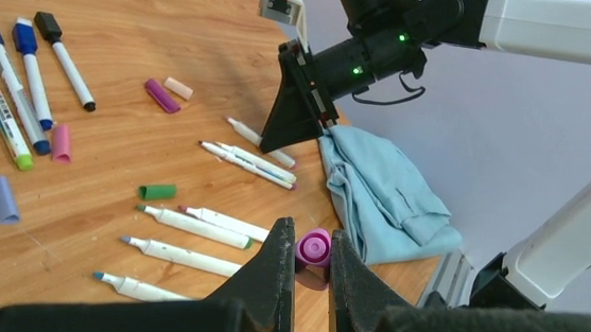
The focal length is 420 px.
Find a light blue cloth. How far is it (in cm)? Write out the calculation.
Pixel: (384, 190)
Edge pixels: (344, 126), (419, 259)
Span in the image = √((419 - 344)² + (259 - 126)²) = 153 px
Actual span ≈ 23.4 cm
Distance from the camera = focal length × actual span / span in the image = 420 × 23.4 / 153 = 64.2 cm
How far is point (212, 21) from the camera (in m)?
0.613
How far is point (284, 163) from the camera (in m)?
0.524
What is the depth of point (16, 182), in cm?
28.1
